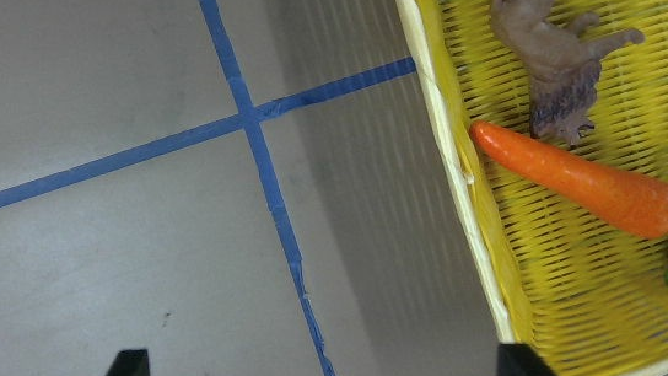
Q1. Identify whether the wicker basket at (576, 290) is left or right of the gripper in the image.
A: left
B: right
A1. B

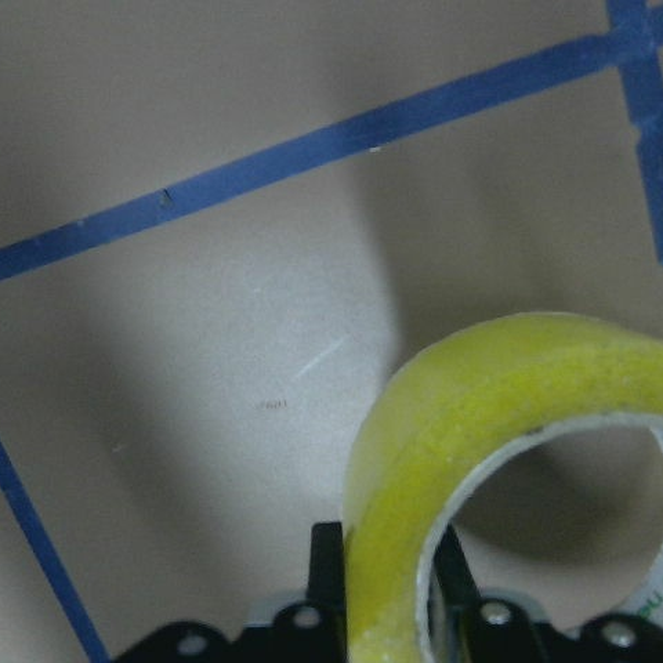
Q2. Identify whether the tape at (514, 383) is left or right of the gripper in the image.
A: right
B: left
A2. A

